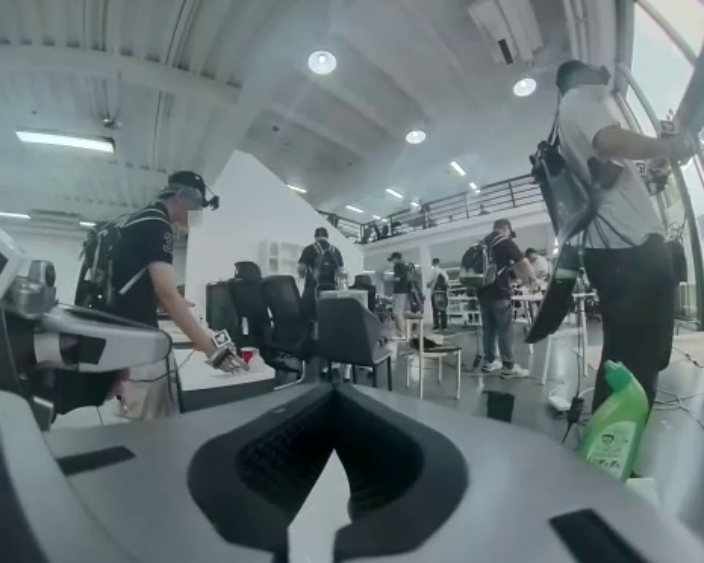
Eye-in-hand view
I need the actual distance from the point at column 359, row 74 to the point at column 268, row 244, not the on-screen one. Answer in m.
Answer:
4.62 m
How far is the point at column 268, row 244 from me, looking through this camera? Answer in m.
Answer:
3.83 m
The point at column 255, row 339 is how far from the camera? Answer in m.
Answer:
1.91 m
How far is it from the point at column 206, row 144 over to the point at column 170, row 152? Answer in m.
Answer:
0.63 m
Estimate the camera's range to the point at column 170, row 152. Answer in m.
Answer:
2.13 m
